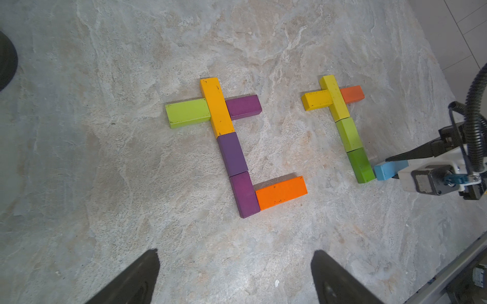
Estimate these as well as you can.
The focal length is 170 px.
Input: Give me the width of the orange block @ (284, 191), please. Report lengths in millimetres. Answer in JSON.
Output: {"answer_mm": 28}
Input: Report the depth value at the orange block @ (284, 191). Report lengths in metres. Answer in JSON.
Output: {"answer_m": 0.26}
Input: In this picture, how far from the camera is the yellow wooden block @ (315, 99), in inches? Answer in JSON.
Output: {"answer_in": 13}
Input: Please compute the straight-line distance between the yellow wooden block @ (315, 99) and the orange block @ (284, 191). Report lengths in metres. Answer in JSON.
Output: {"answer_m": 0.18}
